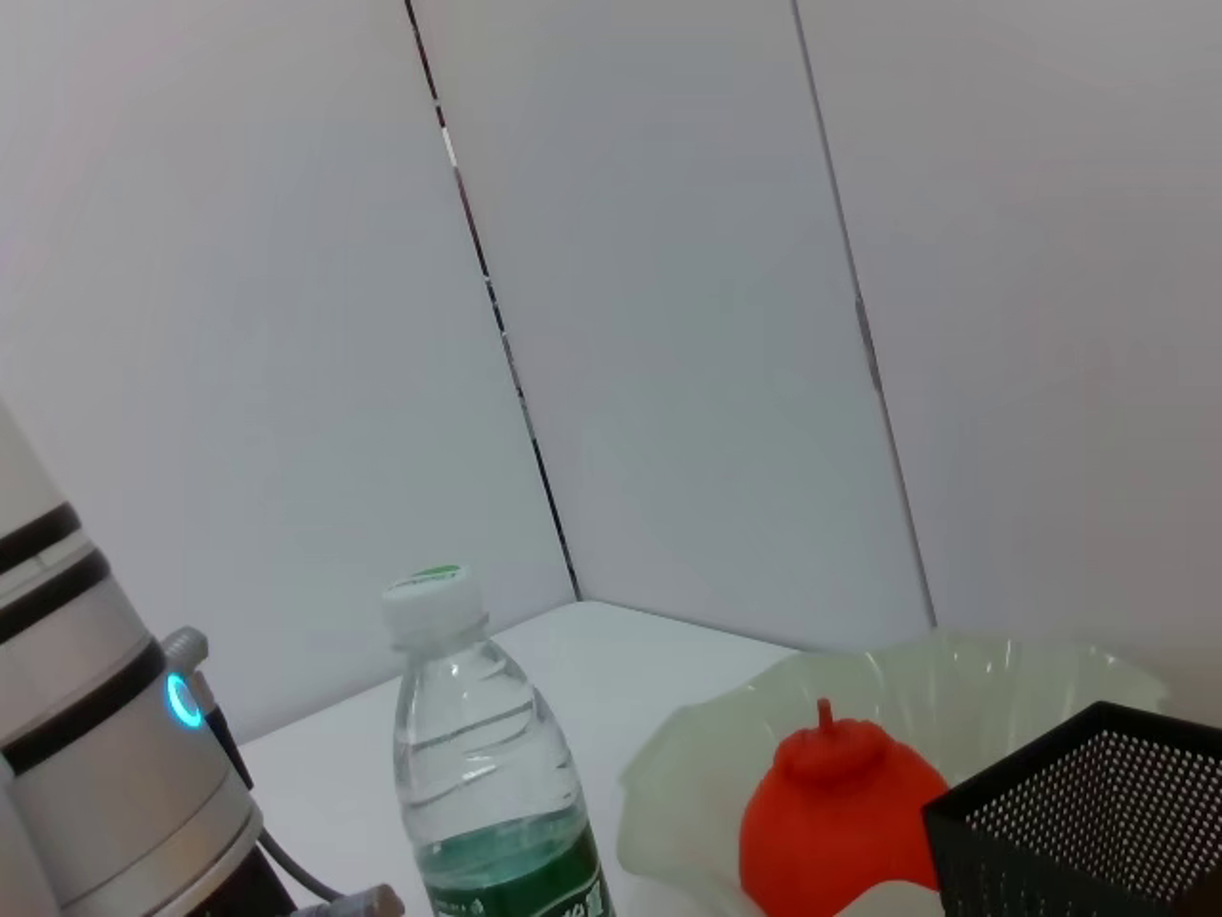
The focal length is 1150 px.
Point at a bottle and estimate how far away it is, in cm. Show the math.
Pixel: (478, 763)
Endpoints: (396, 775), (563, 732)
Size in the image = √((563 - 396)² + (775 - 732)²) = 172 px
Real size ≈ 5.7 cm
Depth = focal length × real size / size in the image = 1150 × 5.7 / 172 = 38.1 cm
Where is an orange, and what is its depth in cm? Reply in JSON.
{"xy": [831, 812], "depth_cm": 41.8}
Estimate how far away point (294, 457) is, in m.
0.855
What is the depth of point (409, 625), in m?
0.374
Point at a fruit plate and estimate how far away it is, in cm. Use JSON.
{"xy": [1032, 688], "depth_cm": 50.1}
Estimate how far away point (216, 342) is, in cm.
82.4
